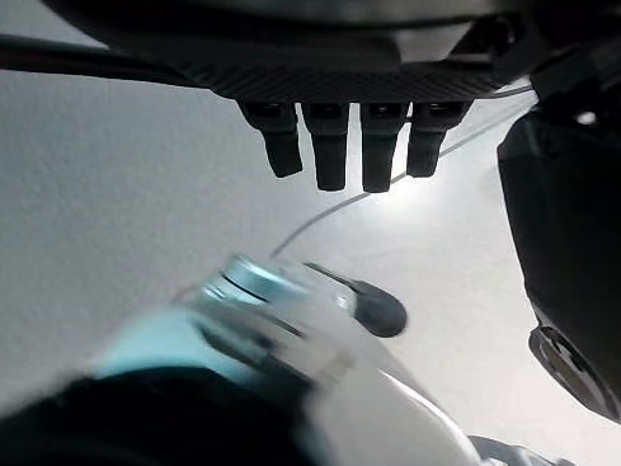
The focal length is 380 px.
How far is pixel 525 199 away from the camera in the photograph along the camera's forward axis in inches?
2.78

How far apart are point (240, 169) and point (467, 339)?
0.45 m

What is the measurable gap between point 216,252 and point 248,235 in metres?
0.05

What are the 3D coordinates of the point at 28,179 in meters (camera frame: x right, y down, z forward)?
(-0.425, -0.081, 0.657)

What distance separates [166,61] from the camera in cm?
5.8

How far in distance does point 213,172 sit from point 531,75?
24.26 inches

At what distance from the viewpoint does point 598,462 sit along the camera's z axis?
1.761 ft

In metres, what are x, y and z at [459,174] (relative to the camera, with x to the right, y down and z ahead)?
(0.245, -0.099, 0.615)

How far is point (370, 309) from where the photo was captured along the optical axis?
1.812 feet

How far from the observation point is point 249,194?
63.2 cm

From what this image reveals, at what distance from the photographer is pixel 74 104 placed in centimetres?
67.0

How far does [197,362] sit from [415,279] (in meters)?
0.46

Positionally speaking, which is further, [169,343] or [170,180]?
[170,180]

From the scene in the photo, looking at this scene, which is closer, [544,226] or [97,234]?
[544,226]

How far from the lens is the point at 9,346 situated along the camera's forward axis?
629mm

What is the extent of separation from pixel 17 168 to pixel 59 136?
0.08 metres

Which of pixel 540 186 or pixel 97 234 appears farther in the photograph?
pixel 97 234

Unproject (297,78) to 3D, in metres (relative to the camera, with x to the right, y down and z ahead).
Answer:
(-0.002, -0.025, 0.064)

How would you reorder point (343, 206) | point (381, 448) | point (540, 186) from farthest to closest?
point (343, 206) → point (381, 448) → point (540, 186)

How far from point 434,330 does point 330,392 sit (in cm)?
43.6

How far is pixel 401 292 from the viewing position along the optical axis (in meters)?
0.59

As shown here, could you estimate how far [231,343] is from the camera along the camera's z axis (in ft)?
0.67

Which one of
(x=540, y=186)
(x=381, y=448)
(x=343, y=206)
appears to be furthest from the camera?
(x=343, y=206)
